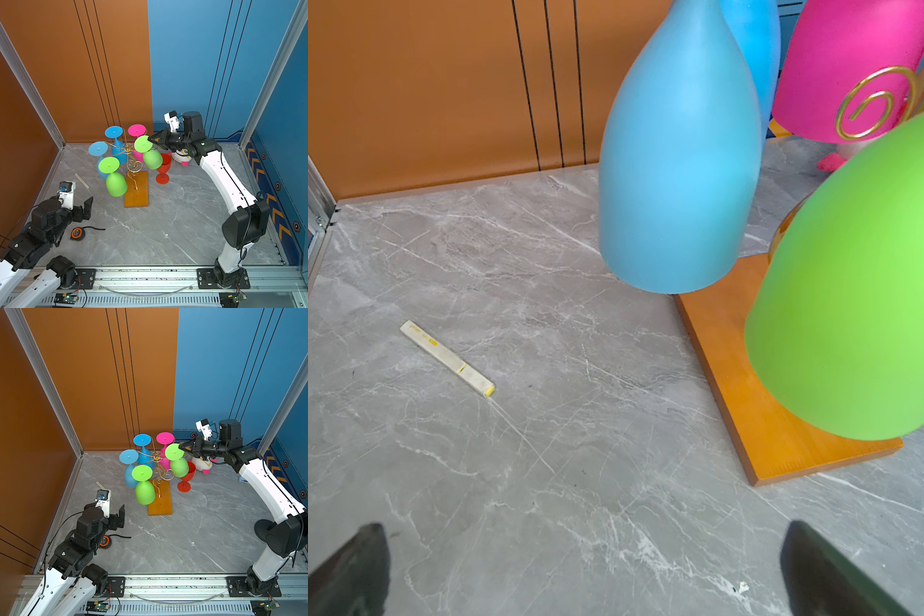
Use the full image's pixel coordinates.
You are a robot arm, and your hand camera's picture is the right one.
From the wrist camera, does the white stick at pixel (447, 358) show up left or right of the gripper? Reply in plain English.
For the white stick at pixel (447, 358), it's left.
